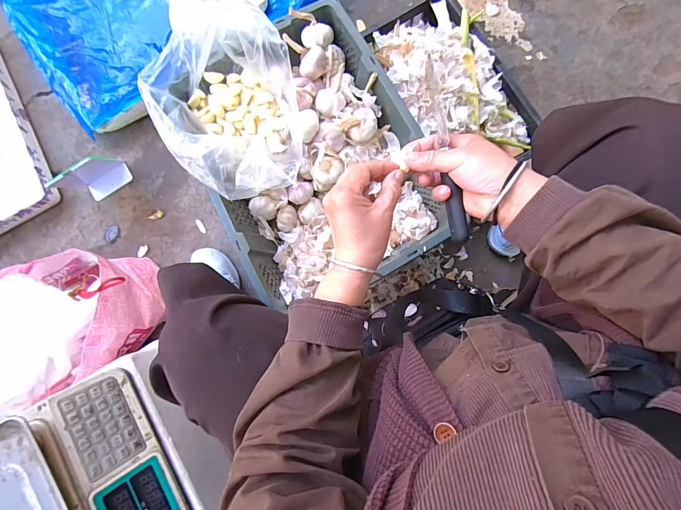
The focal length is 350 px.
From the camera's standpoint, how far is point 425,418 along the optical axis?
0.29 metres

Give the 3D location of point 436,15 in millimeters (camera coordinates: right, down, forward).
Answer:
(204, -509, 731)

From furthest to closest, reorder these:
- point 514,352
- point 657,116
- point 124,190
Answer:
1. point 124,190
2. point 657,116
3. point 514,352

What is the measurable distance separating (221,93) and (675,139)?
639 millimetres

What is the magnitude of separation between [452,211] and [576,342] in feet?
0.53

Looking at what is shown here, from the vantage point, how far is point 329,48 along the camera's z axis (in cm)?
61.7

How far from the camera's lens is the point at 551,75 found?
825 mm

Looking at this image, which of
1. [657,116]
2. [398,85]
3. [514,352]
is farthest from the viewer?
[398,85]

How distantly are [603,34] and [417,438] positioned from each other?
3.402 ft

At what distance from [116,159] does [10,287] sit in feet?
1.26

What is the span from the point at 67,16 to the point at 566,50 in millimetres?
1247

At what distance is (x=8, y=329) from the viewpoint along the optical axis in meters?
0.61

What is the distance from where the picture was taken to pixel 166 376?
0.37 m

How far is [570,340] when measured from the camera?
1.028 feet

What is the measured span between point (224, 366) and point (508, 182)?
12.57 inches

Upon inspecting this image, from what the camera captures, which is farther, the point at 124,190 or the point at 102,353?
the point at 124,190

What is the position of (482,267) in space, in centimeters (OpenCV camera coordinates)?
(32.3, 2.8, 79.5)

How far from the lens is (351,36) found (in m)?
0.60

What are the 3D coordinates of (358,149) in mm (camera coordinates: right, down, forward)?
(32, -188, 622)

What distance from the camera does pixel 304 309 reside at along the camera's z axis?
33.9 cm

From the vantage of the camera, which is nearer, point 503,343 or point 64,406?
point 503,343

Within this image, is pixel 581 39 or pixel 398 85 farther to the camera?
pixel 581 39

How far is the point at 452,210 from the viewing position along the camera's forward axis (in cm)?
36.0
